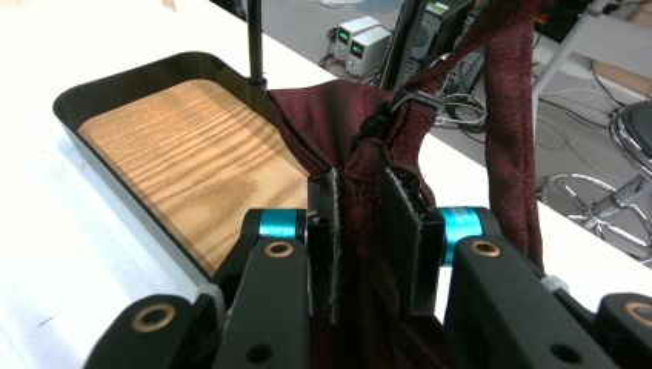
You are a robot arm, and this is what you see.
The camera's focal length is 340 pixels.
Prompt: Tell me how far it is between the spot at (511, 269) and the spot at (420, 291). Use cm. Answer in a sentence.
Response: The distance separating the spot at (511, 269) and the spot at (420, 291) is roughly 2.5 cm.

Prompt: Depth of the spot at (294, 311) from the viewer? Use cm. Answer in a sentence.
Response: In this image, the depth of the spot at (294, 311) is roughly 5.0 cm.

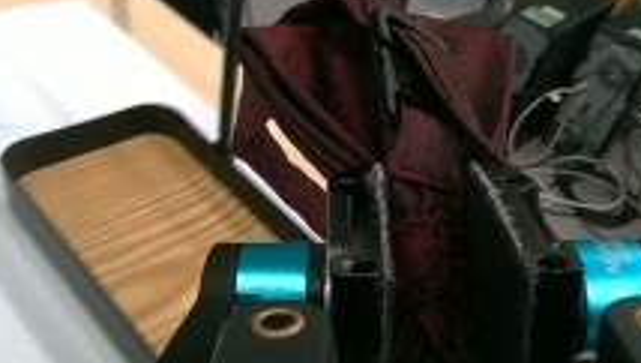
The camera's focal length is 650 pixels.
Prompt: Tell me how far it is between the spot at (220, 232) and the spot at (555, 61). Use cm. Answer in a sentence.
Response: The distance separating the spot at (220, 232) and the spot at (555, 61) is roughly 130.1 cm.

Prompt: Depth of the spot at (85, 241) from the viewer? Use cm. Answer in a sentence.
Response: In this image, the depth of the spot at (85, 241) is roughly 32.1 cm.

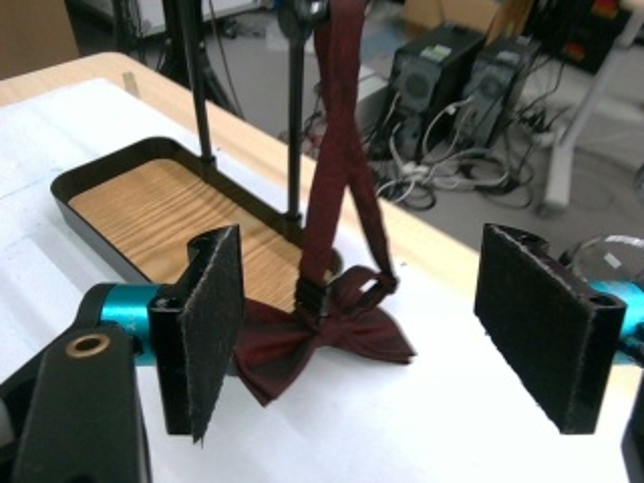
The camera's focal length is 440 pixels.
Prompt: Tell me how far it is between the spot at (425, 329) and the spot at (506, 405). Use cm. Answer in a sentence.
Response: The distance separating the spot at (425, 329) and the spot at (506, 405) is roughly 6.2 cm.

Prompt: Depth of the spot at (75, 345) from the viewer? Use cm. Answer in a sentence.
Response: In this image, the depth of the spot at (75, 345) is roughly 6.5 cm.

